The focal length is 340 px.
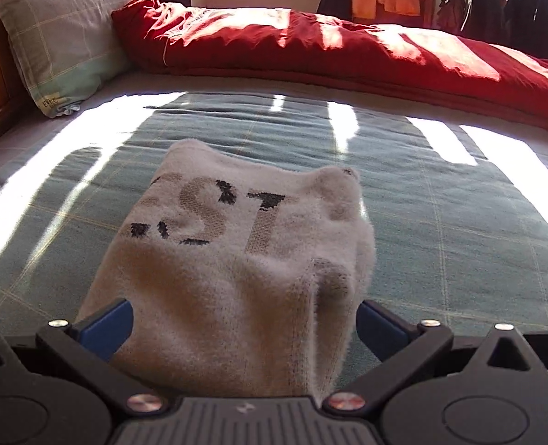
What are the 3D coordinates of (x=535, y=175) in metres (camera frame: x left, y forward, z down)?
(-0.550, 0.560, -0.096)

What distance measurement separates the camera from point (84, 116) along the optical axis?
27.19 inches

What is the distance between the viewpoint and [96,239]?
1.241 ft

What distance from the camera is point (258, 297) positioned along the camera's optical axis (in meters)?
0.25

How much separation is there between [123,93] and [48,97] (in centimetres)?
20.8

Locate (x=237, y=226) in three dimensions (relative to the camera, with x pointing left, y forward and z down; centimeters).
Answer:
(3.3, 31.2, 0.4)

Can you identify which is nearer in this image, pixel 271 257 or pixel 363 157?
pixel 271 257

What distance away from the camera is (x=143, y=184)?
0.47 m

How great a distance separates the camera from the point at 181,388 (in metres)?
0.22

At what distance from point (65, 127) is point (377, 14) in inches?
63.77

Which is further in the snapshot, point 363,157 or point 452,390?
point 363,157

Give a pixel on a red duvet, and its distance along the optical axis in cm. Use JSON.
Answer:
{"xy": [364, 44], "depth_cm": 79.3}

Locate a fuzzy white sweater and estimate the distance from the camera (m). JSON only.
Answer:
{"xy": [240, 242], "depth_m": 0.295}

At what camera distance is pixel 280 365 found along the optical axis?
0.21m

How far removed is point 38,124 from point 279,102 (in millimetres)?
585

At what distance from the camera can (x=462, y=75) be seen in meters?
0.75

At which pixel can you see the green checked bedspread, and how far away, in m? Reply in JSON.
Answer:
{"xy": [457, 205], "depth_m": 0.472}

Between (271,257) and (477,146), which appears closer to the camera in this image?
(271,257)

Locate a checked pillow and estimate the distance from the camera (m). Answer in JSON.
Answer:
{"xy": [65, 40], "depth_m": 0.677}

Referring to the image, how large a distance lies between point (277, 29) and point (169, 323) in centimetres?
90.0

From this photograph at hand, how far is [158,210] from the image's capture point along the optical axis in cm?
31.8
